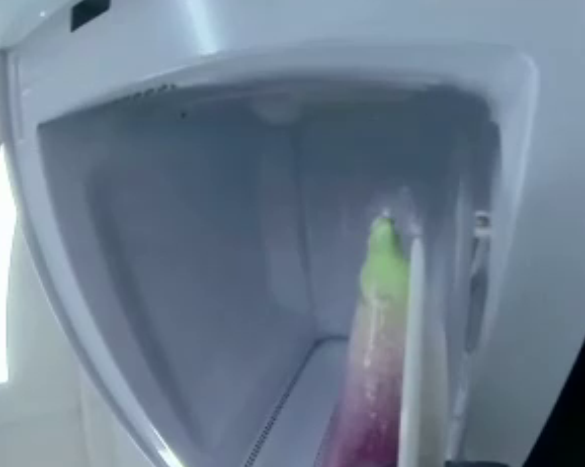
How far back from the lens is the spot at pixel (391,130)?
Close to 29.0 centimetres.
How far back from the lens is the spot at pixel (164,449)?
Close to 18.0 centimetres.
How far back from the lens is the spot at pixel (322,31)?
Close to 7.3 centimetres.
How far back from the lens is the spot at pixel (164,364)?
Close to 18.6 centimetres.
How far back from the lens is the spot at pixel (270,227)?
Close to 32.7 centimetres.
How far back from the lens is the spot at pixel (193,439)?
Close to 19.5 centimetres.
